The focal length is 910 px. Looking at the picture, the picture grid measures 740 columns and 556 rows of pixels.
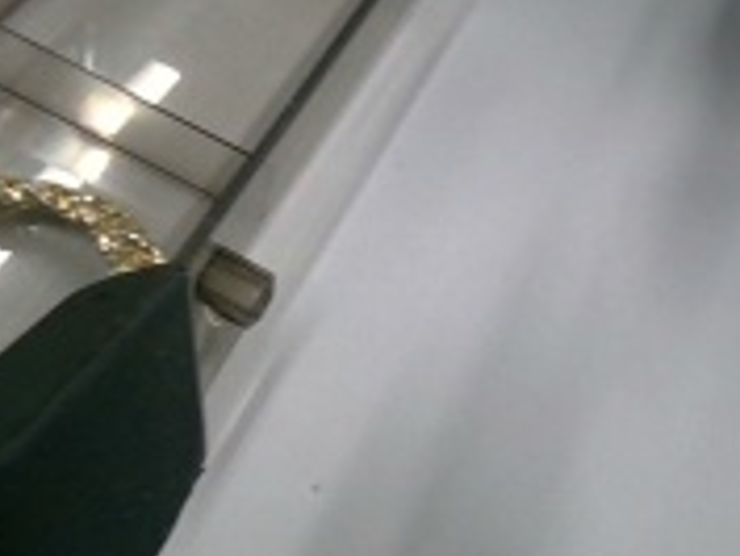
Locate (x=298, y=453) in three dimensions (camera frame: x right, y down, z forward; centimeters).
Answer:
(-1.1, 3.0, 15.9)

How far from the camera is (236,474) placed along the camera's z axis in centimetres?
15.5

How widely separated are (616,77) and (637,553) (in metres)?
0.117

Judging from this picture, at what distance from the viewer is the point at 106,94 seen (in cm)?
18.8

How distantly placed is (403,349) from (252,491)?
0.038m

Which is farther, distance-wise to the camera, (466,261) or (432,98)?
(432,98)

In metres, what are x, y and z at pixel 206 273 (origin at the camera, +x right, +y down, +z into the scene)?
(-0.025, -0.001, 0.150)

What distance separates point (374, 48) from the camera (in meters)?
0.208

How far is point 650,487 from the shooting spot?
0.546 feet

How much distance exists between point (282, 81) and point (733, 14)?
0.428 ft

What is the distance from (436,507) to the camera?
15.8 cm

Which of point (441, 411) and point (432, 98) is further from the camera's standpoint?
point (432, 98)

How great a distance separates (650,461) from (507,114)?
8.4 cm

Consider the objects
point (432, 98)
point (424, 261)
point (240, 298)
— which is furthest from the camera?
point (432, 98)

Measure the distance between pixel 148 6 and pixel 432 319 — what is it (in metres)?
0.093

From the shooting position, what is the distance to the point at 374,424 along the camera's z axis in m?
0.163

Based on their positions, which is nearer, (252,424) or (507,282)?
(252,424)

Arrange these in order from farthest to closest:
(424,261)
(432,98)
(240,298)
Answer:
(432,98) > (424,261) > (240,298)

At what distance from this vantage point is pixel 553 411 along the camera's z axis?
0.561ft

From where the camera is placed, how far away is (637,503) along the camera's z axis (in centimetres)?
16.5

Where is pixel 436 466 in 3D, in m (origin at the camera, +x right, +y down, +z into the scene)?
(0.012, 0.033, 0.162)

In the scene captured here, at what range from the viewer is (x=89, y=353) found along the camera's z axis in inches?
3.03

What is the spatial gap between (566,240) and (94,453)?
13.4 cm
